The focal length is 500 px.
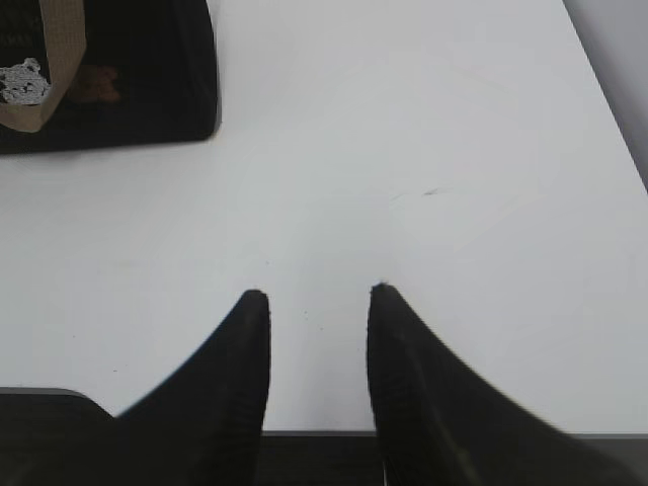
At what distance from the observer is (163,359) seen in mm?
312

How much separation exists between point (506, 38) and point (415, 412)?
0.477 m

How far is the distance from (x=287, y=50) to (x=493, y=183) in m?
0.227

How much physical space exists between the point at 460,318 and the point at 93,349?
235 millimetres

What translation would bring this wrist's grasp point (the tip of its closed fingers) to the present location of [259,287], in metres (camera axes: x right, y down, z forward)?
(-0.044, 0.017, 0.217)

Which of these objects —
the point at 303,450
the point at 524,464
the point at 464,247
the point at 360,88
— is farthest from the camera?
the point at 360,88

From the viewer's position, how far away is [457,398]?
2.92 inches

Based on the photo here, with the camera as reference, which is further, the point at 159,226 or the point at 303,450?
the point at 159,226

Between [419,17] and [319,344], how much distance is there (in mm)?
344

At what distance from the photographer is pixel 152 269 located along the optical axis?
346mm

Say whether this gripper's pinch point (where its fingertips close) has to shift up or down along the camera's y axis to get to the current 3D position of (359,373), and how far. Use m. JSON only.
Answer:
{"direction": "down", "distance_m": 0.066}

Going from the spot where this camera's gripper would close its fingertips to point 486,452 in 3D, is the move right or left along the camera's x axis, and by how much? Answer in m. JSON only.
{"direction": "right", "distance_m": 0.020}

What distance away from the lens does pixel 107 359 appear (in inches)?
12.30

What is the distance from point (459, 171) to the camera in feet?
1.284

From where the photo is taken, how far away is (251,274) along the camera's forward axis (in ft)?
1.127

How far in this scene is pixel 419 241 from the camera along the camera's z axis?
35.8 centimetres

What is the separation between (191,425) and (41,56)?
0.358 m

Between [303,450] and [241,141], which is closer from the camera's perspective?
[303,450]

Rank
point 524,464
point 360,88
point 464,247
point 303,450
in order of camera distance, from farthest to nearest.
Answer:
1. point 360,88
2. point 464,247
3. point 303,450
4. point 524,464

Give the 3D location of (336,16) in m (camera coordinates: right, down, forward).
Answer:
(0.010, -0.205, 0.493)

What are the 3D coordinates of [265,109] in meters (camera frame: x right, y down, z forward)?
(-0.052, -0.099, 0.427)

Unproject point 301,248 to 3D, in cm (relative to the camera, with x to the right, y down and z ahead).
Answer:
(-1.8, 1.7, 35.5)

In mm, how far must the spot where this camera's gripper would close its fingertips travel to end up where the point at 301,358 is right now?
200

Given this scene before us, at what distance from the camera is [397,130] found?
1.361 feet

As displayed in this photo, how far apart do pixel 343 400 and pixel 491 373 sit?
0.305ft

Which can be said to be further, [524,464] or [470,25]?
[470,25]

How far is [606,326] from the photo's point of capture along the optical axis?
1.065ft
